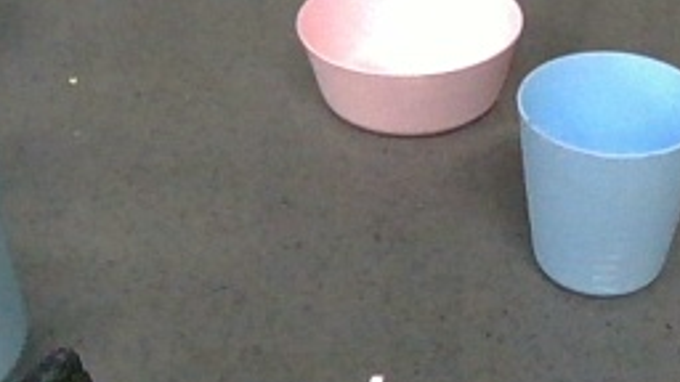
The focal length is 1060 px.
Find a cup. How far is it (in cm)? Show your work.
Position in the image: (614, 123)
Endpoints: (614, 51), (614, 295)
Apparent size = 295 - 51 = 244 px
Physical size: about 10.4 cm
Distance = focal length * physical size / apparent size = 1060 * 10.4 / 244 = 45.2 cm
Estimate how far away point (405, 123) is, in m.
0.542
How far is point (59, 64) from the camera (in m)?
0.615
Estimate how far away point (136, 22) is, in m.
0.660
